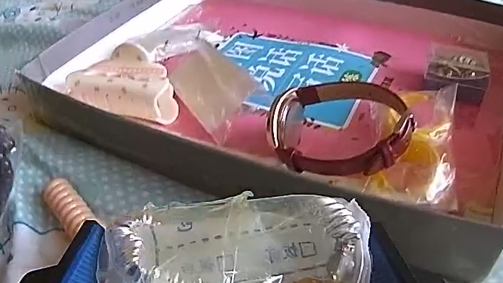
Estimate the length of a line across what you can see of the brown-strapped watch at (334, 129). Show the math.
Physical size ≈ 7.4 cm
Edge pixels: (267, 129), (414, 129)
Size in the image = 414 − 267 = 147 px
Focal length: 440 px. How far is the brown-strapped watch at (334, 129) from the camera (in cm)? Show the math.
Distance from the camera = focal length × physical size / size in the image = 440 × 7.4 / 147 = 22.1 cm
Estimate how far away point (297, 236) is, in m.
0.100
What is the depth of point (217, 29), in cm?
37.3
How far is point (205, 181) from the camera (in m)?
0.220
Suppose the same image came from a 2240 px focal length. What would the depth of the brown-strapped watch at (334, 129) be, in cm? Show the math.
Distance from the camera = focal length × physical size / size in the image = 2240 × 7.4 / 147 = 112.8 cm
